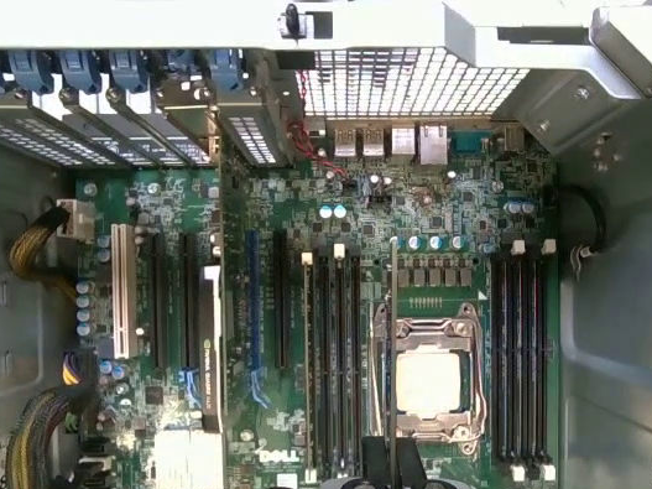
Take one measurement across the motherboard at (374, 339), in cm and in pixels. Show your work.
Real size ≈ 30.7 cm
Endpoints: (99, 360), (557, 326)
Size in the image = √((557 − 99)² + (360 − 326)²) = 459 px
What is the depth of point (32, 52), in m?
0.192
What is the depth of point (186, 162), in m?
0.309
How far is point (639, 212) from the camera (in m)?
0.237
